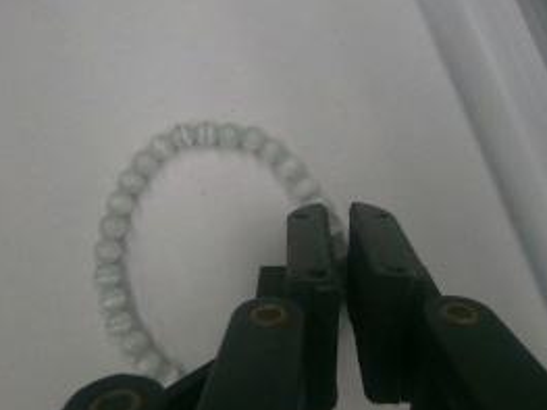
the surface at column 129, row 215 z-depth	4.5 inches
proximity winner the surface at column 296, row 325 vs the surface at column 296, row 182	the surface at column 296, row 325
depth of the surface at column 392, row 155	4.6 inches
Euclidean distance the surface at column 421, row 65 to the surface at column 80, row 229	3.8 inches
